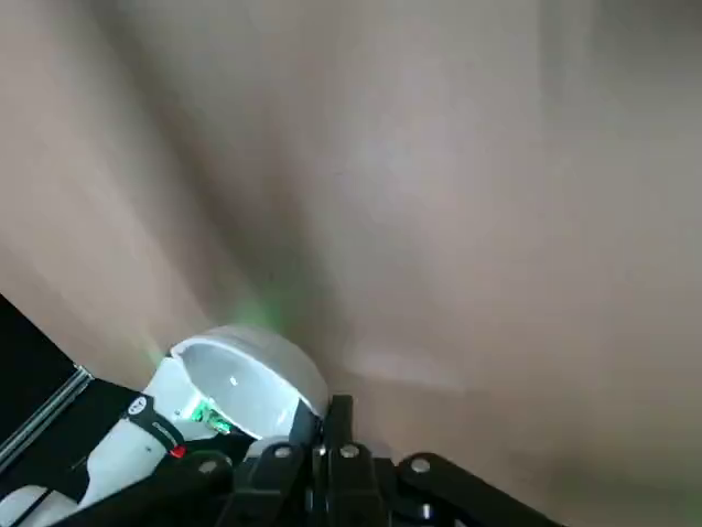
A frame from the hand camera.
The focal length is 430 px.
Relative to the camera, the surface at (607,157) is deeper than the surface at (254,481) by 191 mm.
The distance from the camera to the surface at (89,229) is 675 mm.
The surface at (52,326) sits 1135 mm from the camera.
